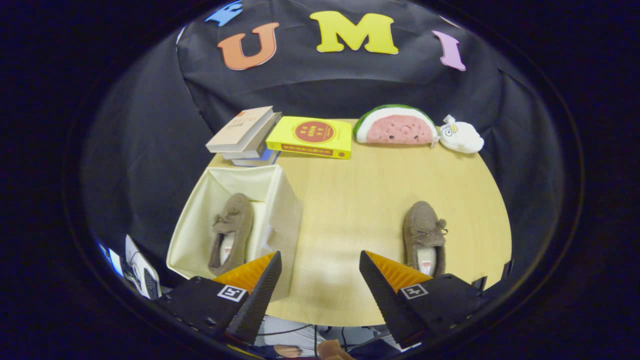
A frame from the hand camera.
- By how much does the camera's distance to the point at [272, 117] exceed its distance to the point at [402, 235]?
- Close to 25.0 cm.
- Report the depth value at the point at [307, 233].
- Roughly 35.2 cm.
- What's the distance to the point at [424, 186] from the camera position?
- About 40.7 cm.
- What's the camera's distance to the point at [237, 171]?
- It's about 27.9 cm away.
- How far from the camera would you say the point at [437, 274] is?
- The depth is 20.0 cm.
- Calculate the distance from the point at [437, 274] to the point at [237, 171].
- Estimated: 45.9 cm.
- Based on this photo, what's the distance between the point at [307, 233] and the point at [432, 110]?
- About 88.1 cm, straight-line.
